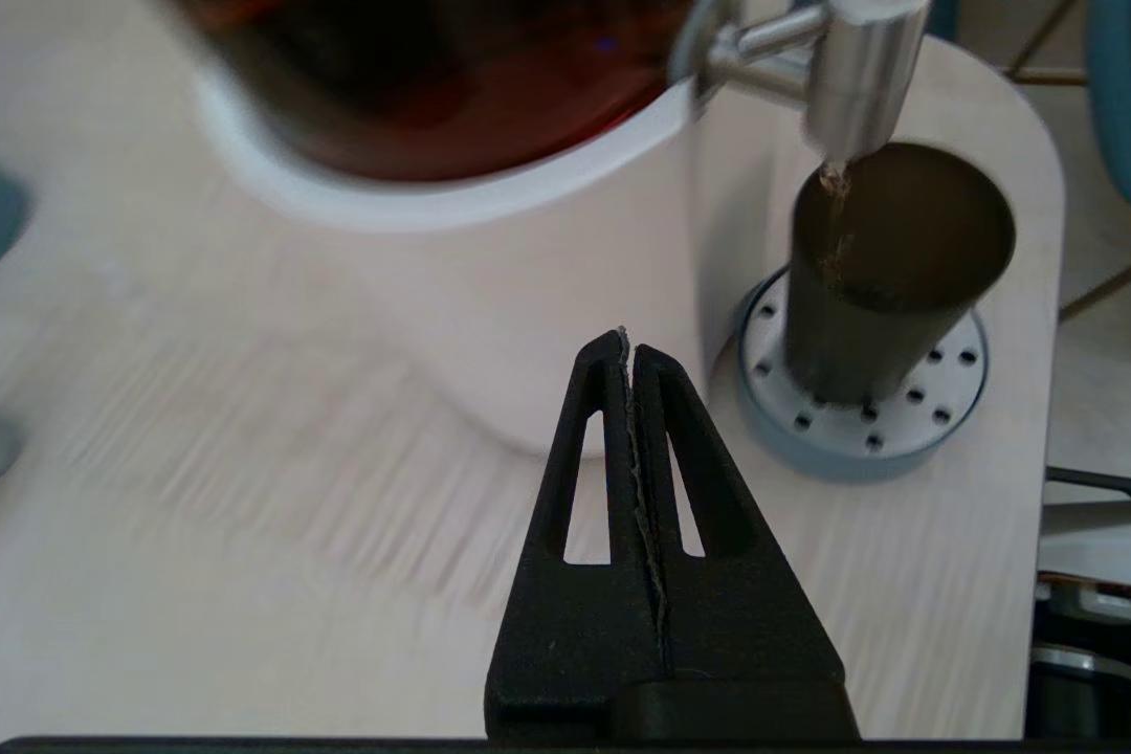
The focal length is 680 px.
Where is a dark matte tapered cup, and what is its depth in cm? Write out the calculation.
Location: (901, 258)
Opposite edges: (799, 196), (947, 330)
Apparent span = √((947 - 799)² + (330 - 196)²) = 200 px
True span ≈ 7.9 cm
Depth = focal length × true span / apparent span = 680 × 7.9 / 200 = 26.9 cm
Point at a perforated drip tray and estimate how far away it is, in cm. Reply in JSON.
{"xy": [849, 443], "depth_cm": 34.9}
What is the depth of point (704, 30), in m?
0.208
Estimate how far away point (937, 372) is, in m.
0.352
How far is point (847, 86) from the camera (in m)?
0.199
